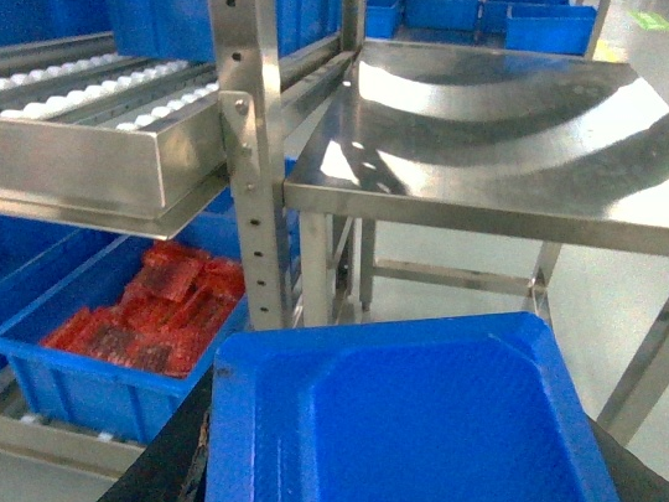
**Question:** Please report the distance between the lens and the point at (183, 285). [centimetres] Round it. Format: JSON
**Answer:** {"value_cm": 102}

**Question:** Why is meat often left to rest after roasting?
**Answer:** Resting lets the juices settle so that fewer run out when it is cut.

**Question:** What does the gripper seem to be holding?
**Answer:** A smooth blue object, like a box or block

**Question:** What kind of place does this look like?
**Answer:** It looks like an industrial work area with stainless steel furniture and a pale floor.

**Question:** From where this photo was taken, how far away is the spot located at (6, 430) in centimetres? Round it. Format: JSON
**Answer:** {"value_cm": 83}

**Question:** Is the point at (30, 190) farther from the camera than the point at (513, 352)? Format: JSON
**Answer:** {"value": true}

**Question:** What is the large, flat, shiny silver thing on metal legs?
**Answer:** A stainless steel table

